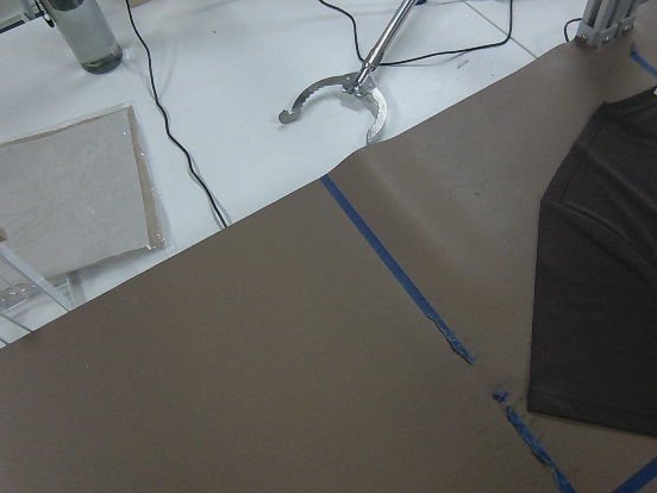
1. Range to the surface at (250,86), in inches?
33.5
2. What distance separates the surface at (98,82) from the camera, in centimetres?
89.4
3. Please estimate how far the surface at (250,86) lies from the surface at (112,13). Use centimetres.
33.9
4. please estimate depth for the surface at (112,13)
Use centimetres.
98.5
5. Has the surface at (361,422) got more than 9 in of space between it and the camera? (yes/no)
Yes
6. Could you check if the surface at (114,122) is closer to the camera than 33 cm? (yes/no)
No
